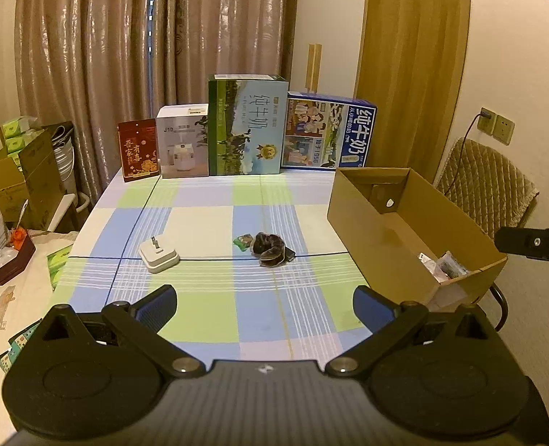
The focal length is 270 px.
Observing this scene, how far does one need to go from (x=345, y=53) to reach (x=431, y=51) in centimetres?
34.4

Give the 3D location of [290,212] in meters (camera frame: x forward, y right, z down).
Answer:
(0.639, 0.037, -0.025)

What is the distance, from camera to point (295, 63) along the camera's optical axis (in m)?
1.310

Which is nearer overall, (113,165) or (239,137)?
(239,137)

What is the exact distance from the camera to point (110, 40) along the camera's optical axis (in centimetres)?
107.2

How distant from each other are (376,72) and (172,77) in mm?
1129

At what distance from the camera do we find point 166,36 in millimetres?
1159

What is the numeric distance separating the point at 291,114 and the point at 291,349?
2.002ft

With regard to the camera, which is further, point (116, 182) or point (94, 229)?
point (116, 182)

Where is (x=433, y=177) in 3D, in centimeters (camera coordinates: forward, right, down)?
(107.3, 73.1, -20.5)

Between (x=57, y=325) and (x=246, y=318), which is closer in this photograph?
(x=57, y=325)

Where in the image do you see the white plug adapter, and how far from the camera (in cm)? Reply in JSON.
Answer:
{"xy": [159, 258], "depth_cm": 44.4}

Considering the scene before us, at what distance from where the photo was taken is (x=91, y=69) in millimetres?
1118

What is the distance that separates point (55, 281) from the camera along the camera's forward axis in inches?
22.30

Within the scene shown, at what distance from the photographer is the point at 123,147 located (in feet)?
2.055

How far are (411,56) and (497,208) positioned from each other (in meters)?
0.607

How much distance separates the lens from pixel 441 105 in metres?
0.868

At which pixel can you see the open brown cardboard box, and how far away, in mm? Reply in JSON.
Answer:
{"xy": [352, 217], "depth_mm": 505}

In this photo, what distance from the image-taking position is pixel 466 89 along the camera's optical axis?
801 millimetres
